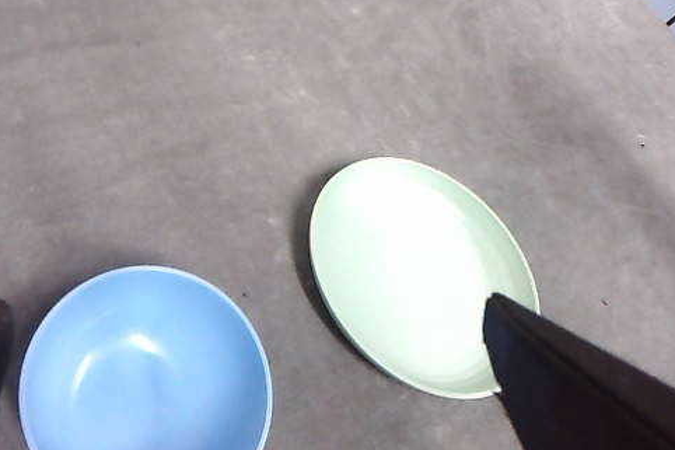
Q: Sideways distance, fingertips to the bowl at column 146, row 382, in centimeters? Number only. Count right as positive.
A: -6.7
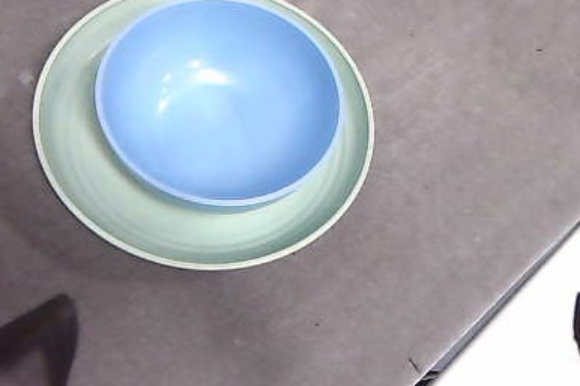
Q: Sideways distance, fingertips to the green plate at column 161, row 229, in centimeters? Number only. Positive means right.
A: -9.4
